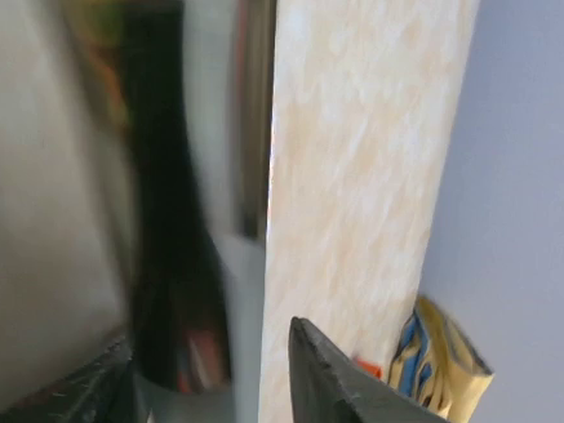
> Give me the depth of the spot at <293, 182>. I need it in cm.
21.6 centimeters
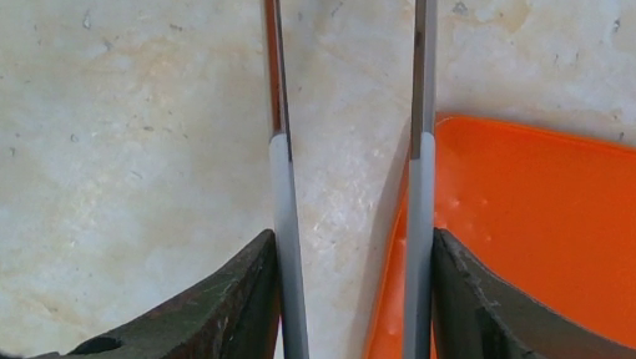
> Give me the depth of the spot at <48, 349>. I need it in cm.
24.1 centimeters
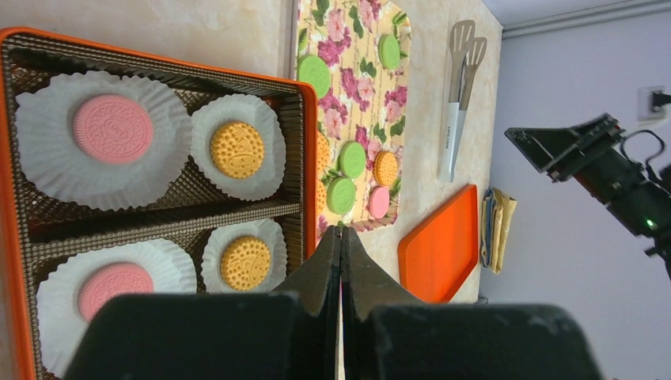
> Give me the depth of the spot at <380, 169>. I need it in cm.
46.1 centimeters
